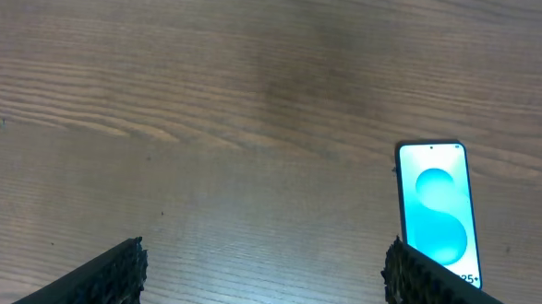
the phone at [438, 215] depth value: 32.0 centimetres
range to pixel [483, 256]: 32.1 centimetres
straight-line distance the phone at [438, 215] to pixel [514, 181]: 10.0 centimetres
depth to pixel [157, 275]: 32.0 centimetres
